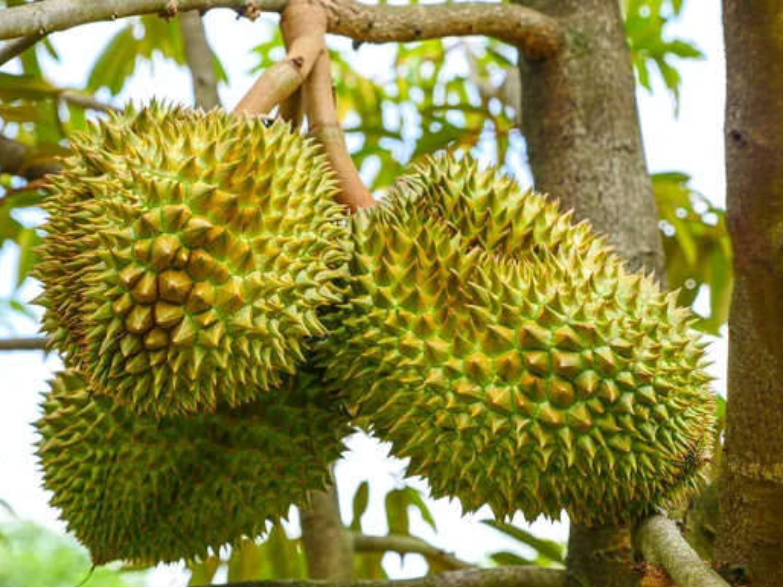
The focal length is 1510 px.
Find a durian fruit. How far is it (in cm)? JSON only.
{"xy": [517, 354], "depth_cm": 90.5}
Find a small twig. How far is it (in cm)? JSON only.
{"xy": [332, 134], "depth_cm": 105.6}
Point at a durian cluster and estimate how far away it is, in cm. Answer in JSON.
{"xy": [338, 342], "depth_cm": 97.0}
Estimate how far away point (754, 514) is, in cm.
84.7
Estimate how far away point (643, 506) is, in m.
0.897
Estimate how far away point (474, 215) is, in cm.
99.8
